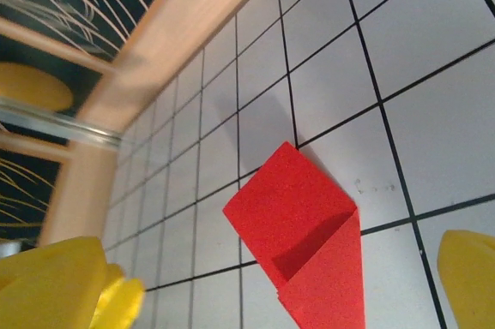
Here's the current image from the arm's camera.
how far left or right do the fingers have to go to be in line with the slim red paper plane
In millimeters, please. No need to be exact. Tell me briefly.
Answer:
About 25 millimetres right, I think.
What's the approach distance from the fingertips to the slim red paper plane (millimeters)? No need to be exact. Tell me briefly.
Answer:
Still 167 millimetres.
